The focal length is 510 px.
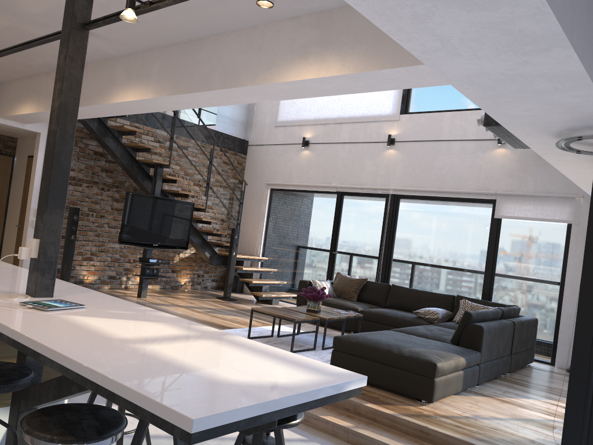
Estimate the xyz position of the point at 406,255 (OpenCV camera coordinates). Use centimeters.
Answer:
(168, 38, 786)

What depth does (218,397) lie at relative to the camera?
1437 millimetres

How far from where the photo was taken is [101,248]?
7.90m

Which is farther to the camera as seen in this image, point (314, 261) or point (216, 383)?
point (314, 261)

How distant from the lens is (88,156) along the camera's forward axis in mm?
7618

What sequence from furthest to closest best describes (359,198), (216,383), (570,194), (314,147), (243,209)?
(243,209), (314,147), (359,198), (570,194), (216,383)

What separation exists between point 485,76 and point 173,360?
189 cm

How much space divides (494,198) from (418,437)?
14.2 feet

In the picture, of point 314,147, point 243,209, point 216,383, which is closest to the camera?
point 216,383

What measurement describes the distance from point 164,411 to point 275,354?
2.53 feet

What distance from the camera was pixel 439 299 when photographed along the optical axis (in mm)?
6868

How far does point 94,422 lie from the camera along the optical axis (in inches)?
71.8

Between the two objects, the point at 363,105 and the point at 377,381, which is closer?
the point at 377,381

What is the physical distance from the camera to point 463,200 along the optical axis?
7.36 meters

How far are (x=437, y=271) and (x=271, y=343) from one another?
122 inches

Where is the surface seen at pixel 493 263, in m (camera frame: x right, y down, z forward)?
(2.69, 0.45, 7.01)

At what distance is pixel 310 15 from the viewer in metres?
3.41

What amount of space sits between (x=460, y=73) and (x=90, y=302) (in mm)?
2175

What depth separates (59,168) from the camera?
264 centimetres

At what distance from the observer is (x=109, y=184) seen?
791 centimetres

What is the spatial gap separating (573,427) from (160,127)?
20.5 feet

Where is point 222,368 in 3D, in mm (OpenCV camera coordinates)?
(-251, 467, 1733)

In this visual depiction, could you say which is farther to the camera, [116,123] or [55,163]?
[116,123]
